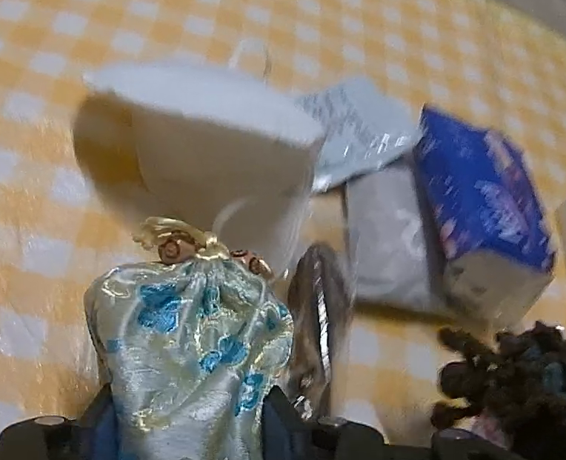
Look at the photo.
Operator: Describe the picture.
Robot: A shiny pale pouch with blue patterns sits between black gripper jaws, with a white cup, packets and other small items on a yellow and white checked cloth.
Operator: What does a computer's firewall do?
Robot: It monitors network traffic and blocks connections that aren't allowed.
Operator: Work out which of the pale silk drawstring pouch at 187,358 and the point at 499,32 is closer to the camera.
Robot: the pale silk drawstring pouch at 187,358
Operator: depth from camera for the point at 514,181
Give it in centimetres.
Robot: 30.3 cm
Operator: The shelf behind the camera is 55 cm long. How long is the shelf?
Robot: 55 cm
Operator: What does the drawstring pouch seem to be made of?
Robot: Shiny, satin-like fabric
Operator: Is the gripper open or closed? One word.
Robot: Open
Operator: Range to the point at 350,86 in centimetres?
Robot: 34.4 cm
